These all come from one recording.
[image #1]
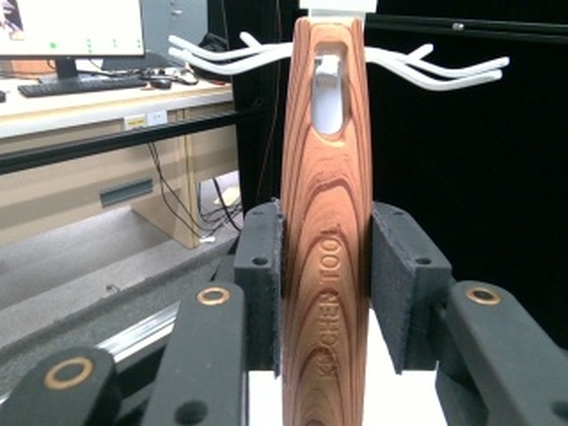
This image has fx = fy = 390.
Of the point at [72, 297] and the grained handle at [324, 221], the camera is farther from the point at [72, 297].
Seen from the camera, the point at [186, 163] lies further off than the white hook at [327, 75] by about 1.538 m.
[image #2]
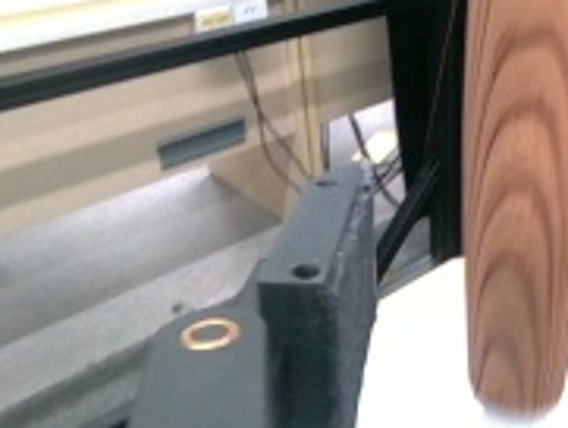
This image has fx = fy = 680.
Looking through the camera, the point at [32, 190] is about 1.462 m away.
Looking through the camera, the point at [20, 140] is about 1.415 m away.
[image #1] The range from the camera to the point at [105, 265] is 1.687 m.
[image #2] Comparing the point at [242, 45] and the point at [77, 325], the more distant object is the point at [77, 325].
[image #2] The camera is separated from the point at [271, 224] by 1.978 m.
